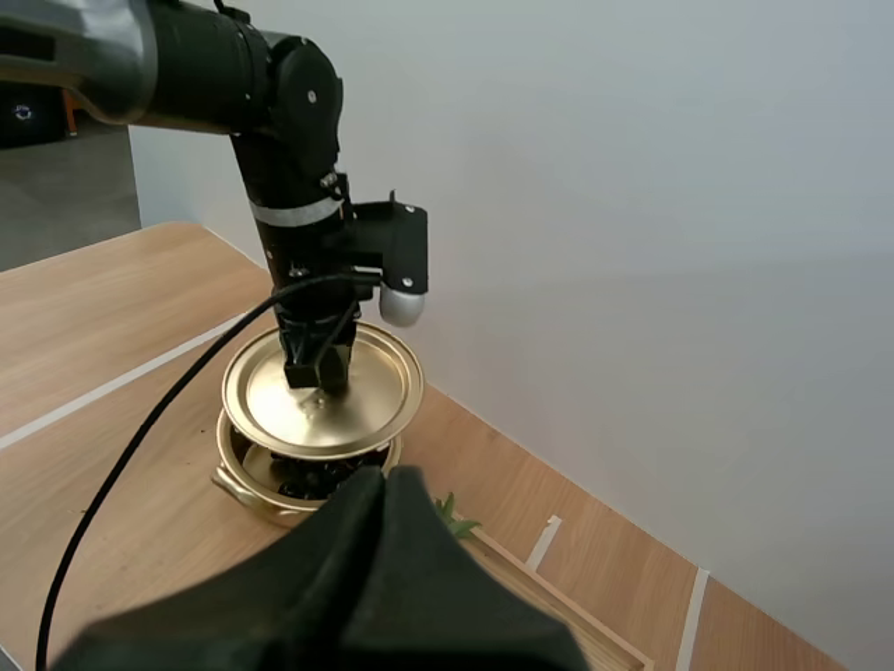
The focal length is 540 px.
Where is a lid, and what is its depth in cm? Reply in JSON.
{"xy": [296, 422], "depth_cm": 44.2}
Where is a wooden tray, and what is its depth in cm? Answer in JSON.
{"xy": [606, 650], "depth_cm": 48.6}
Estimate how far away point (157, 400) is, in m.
0.558
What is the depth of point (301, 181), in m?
0.319
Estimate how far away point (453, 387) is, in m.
0.671
